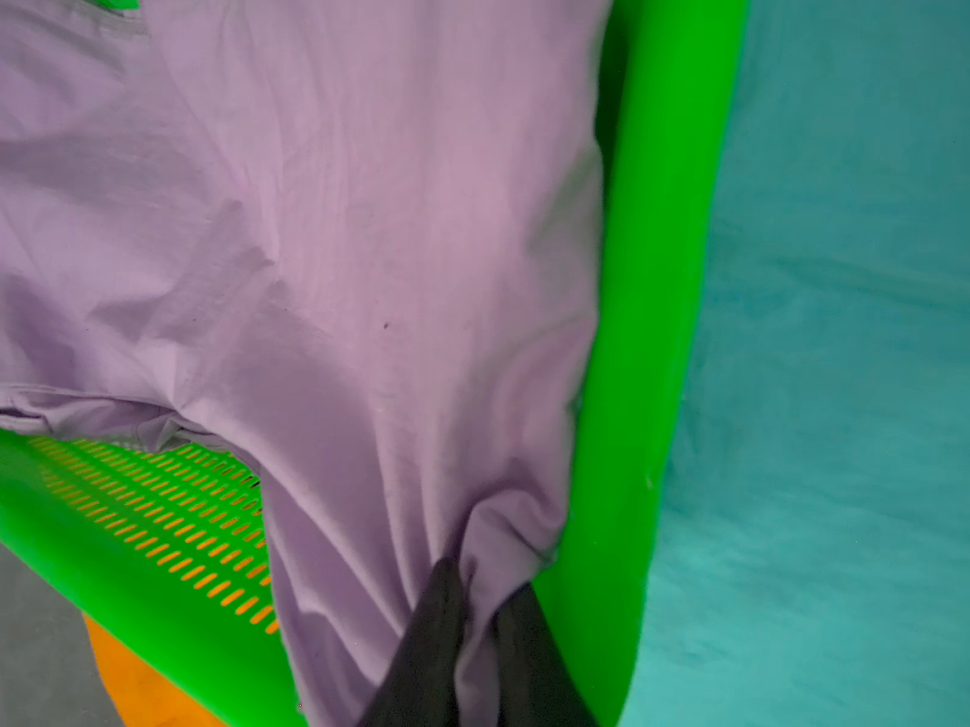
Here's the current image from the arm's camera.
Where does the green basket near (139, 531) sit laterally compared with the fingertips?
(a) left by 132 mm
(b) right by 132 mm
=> a
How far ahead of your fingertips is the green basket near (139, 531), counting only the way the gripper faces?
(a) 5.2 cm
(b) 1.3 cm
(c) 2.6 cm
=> a
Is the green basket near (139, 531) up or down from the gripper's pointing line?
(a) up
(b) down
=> b
